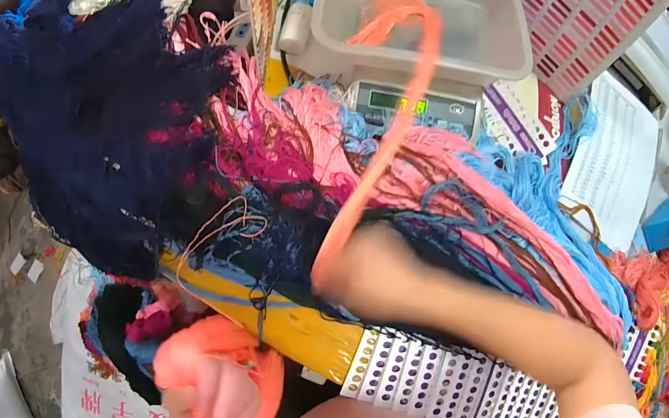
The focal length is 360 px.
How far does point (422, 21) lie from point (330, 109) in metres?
0.189

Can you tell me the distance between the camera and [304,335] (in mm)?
449

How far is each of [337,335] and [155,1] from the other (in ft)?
1.546

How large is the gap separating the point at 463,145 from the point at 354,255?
233 mm

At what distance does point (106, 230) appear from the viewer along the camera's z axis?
37.7 cm

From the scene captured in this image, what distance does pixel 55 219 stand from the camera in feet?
1.137

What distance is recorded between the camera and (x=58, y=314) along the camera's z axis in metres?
0.948

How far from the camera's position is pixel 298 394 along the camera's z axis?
48.8 centimetres

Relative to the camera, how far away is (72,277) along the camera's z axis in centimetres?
98.0

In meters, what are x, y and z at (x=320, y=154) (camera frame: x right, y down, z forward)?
(-0.017, -0.067, 0.441)

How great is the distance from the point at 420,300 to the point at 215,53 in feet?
1.190

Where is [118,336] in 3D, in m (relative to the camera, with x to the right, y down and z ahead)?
(-0.510, 0.324, 0.726)

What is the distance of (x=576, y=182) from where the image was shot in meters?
0.473

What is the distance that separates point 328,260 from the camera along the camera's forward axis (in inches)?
13.78

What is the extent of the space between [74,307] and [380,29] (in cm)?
121.6

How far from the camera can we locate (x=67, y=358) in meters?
0.915

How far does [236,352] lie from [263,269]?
0.118 metres

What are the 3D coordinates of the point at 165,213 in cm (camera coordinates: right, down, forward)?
(-20.5, 0.8, 40.8)
